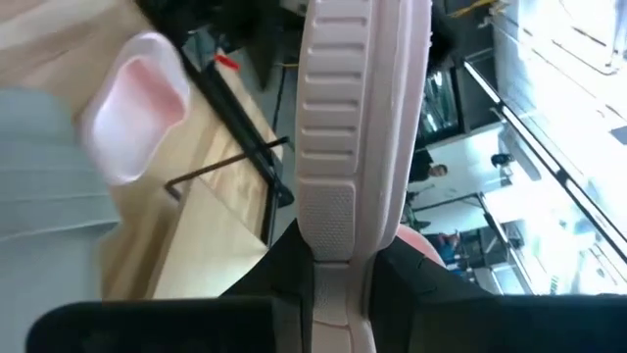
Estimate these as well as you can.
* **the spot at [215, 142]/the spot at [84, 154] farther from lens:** The spot at [215, 142].
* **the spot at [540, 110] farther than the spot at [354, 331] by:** 349.4 cm.
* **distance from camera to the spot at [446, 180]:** 429.2 cm.
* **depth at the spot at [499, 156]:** 422.7 cm.
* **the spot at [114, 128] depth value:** 33.8 cm.
